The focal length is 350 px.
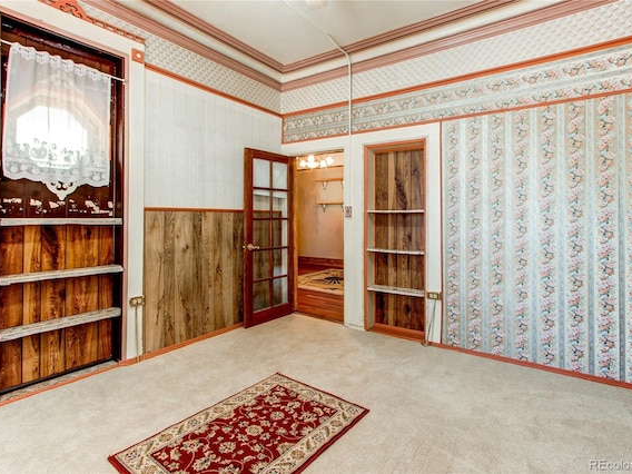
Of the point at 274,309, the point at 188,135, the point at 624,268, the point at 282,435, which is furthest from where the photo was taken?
the point at 274,309

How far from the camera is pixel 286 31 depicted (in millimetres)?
3654

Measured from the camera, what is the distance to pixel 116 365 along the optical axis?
296cm

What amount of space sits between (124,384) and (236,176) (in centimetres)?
237

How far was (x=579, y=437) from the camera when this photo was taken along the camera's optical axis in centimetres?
212

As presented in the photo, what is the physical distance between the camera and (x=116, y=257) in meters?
3.04

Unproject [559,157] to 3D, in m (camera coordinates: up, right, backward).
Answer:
(0.67, 2.03, -3.02)

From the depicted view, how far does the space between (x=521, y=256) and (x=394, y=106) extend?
6.51 ft

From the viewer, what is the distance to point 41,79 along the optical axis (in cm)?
251

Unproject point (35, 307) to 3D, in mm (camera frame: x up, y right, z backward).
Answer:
(-535, -2125, -2598)

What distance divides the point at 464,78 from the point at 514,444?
3071 mm

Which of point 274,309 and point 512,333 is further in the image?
point 274,309

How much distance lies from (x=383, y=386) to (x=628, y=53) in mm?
3171

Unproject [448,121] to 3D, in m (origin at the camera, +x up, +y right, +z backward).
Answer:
(1.14, 1.31, -3.54)

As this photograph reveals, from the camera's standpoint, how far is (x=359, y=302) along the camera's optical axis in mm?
4159

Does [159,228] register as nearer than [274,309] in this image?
Yes

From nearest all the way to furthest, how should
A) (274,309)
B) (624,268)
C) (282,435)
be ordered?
1. (282,435)
2. (624,268)
3. (274,309)

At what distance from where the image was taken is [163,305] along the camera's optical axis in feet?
10.9

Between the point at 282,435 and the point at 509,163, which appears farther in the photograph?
the point at 509,163

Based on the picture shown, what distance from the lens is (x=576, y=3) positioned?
294 cm

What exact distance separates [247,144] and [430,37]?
7.38 feet

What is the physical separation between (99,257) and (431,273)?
3.12 m

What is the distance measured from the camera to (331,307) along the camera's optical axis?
4923 mm
